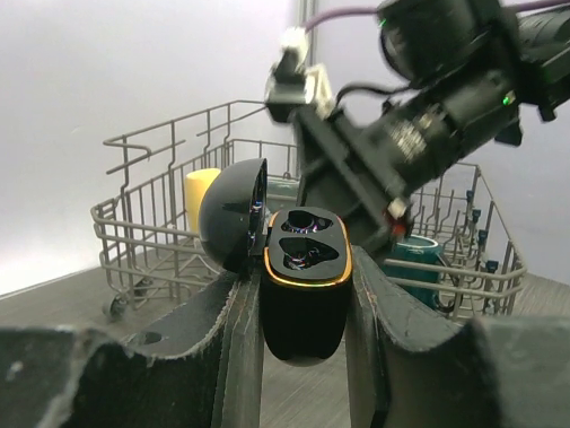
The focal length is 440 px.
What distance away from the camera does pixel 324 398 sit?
468 millimetres

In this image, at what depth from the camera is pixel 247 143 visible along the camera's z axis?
0.949 m

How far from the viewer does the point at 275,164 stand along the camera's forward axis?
1.039m

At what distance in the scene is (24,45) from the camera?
614 millimetres

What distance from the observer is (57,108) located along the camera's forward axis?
0.666 metres

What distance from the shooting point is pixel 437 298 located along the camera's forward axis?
530mm

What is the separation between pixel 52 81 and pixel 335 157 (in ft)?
1.813

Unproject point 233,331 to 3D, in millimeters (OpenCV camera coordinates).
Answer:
(-9, 21, 82)

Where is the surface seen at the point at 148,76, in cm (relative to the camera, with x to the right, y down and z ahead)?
(-22.9, -23.2, 75.4)

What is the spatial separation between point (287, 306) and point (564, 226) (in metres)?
0.791

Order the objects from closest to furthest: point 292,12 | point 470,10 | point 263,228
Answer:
point 263,228, point 470,10, point 292,12

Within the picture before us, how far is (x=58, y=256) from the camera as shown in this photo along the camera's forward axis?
0.727 metres

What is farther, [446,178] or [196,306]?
[446,178]

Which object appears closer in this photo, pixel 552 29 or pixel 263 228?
pixel 263 228

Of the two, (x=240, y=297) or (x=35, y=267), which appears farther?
(x=35, y=267)

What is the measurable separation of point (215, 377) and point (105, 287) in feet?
2.177

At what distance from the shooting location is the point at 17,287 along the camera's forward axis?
69.0 centimetres

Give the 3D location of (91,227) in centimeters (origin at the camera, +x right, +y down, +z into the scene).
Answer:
(-31.9, 2.2, 75.5)

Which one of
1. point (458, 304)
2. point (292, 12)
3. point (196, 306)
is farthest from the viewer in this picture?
point (292, 12)

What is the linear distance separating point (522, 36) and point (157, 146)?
644mm

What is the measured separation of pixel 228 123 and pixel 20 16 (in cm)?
38.3

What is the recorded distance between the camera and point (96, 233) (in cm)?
54.0

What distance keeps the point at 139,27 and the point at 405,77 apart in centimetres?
57.2
